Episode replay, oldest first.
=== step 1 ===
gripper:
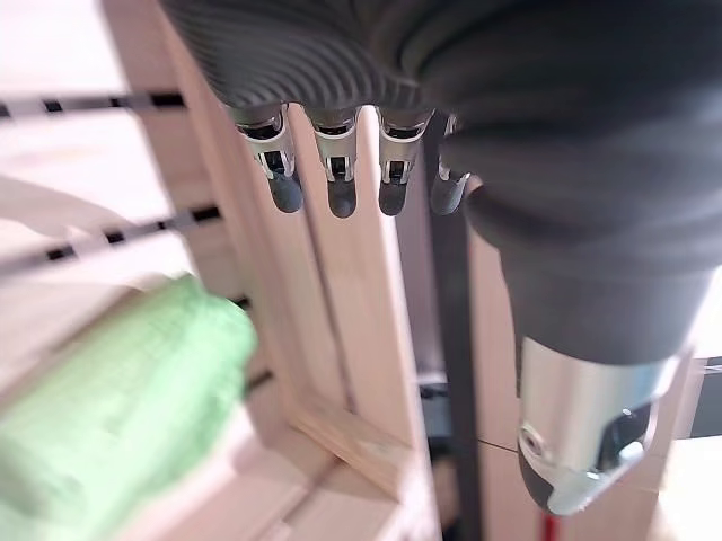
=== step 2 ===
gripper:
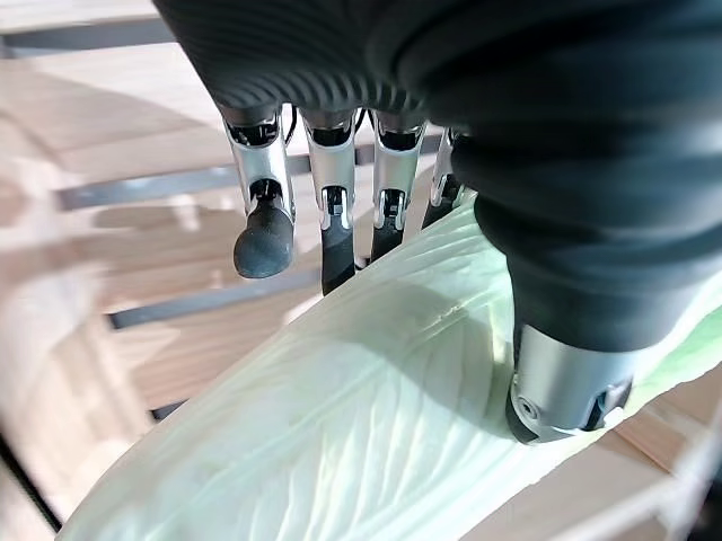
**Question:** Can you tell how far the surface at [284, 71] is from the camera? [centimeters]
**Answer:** ~7.0 centimetres

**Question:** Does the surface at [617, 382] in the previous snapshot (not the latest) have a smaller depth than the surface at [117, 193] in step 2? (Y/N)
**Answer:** Y

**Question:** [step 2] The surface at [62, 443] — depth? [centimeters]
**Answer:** ~20.7 centimetres

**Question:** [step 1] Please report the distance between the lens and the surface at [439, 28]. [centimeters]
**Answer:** ~4.9 centimetres

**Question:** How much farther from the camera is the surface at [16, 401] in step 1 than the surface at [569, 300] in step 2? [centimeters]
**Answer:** 14.4 centimetres

